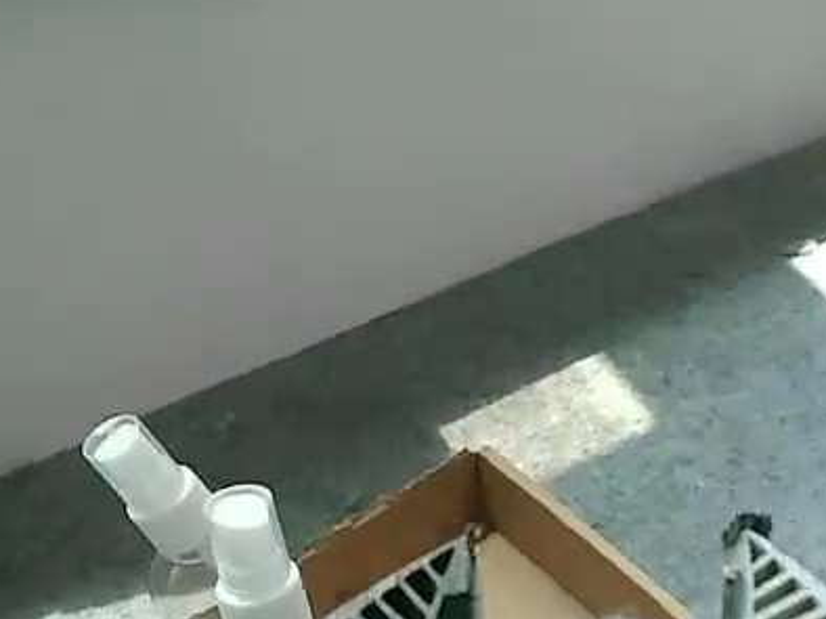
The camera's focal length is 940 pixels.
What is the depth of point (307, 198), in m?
0.479
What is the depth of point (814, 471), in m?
0.429
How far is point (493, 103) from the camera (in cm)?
50.6
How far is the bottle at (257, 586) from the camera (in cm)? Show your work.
Real size ~ 2.3 cm
Opposite edges: (215, 590), (302, 583)
Size in pixels = sqrt((302 - 215)**2 + (590 - 583)**2) = 87 px
Distance from the camera = focal length * real size / size in pixels = 940 * 2.3 / 87 = 24.9 cm
